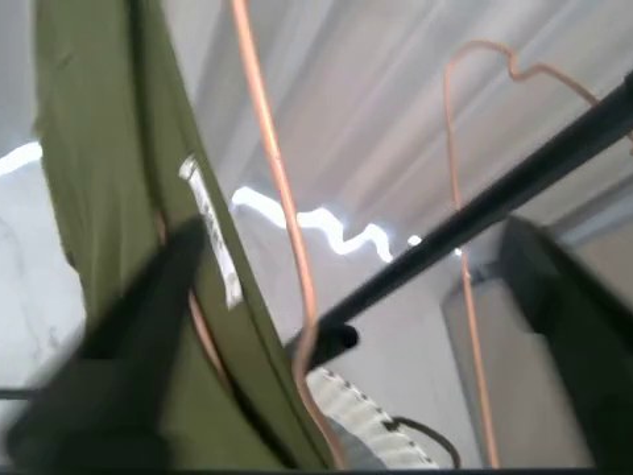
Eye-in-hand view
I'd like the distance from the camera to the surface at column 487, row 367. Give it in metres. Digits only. 1.358
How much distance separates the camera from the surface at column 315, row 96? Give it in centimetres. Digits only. 103.0
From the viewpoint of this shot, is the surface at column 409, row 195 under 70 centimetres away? No.
